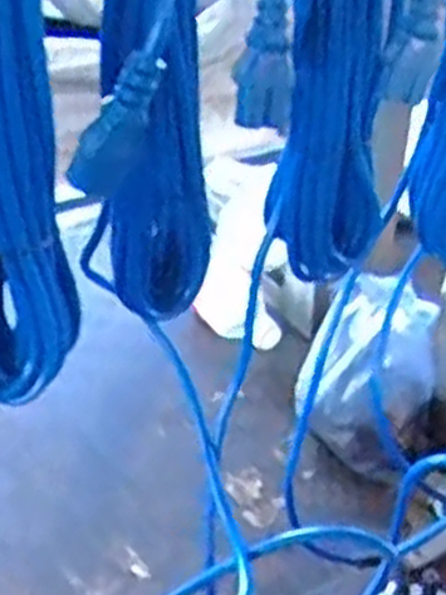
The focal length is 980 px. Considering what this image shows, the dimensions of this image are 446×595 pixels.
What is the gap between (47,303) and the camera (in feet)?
1.567

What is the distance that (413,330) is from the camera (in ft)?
2.959

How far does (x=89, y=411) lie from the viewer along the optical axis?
3.147ft

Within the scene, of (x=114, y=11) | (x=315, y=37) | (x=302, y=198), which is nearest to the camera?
(x=114, y=11)

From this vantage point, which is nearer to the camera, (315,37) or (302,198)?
(315,37)

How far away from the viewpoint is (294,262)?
0.612 metres

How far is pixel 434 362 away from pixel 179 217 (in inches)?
18.35

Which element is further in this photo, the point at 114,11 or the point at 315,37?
the point at 315,37

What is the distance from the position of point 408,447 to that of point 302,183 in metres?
0.431

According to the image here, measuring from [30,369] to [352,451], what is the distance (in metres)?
0.514

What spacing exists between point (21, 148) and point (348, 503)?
0.589 metres

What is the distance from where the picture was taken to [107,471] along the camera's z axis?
0.914m

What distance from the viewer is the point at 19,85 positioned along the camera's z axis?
40.5 cm

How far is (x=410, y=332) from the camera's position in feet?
2.968

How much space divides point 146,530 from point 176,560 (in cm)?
4.0

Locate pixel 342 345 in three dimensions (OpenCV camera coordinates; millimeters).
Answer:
(121, 49, 988)

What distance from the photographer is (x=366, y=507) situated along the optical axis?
0.923m

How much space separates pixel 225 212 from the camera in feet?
4.200

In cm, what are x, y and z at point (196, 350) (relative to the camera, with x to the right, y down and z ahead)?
(-2.8, 5.8, 107.6)

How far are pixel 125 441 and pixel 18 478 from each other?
10.5cm

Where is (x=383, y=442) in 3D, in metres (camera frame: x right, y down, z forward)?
(0.153, 0.137, 0.929)

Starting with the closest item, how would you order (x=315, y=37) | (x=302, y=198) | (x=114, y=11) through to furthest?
(x=114, y=11) < (x=315, y=37) < (x=302, y=198)
